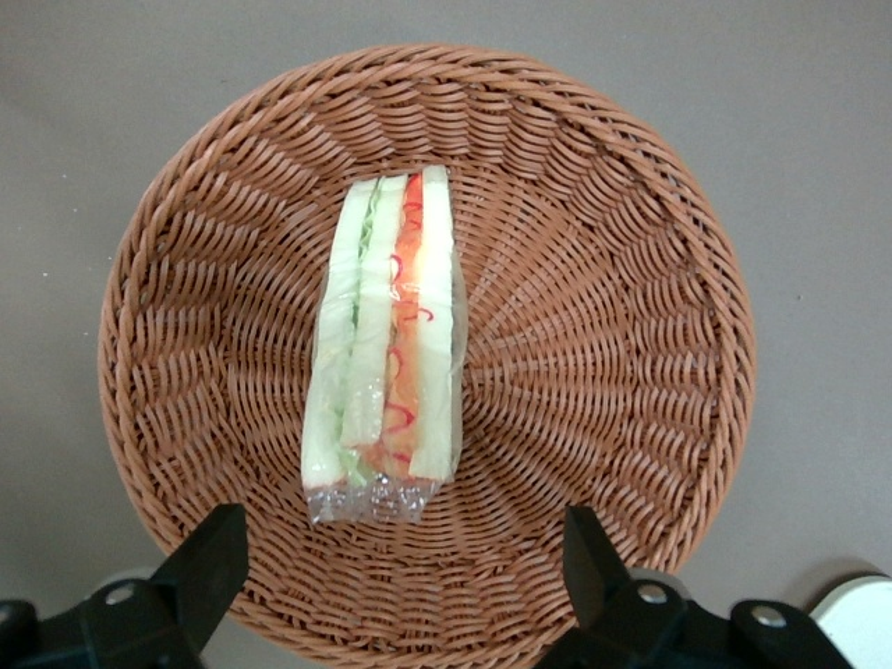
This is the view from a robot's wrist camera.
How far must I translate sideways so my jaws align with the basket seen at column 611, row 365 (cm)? I'd say 9.6 cm to the right.
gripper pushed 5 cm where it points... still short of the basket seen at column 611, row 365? Yes
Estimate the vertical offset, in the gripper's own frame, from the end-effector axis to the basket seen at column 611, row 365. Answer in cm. Just 2.0 cm up.
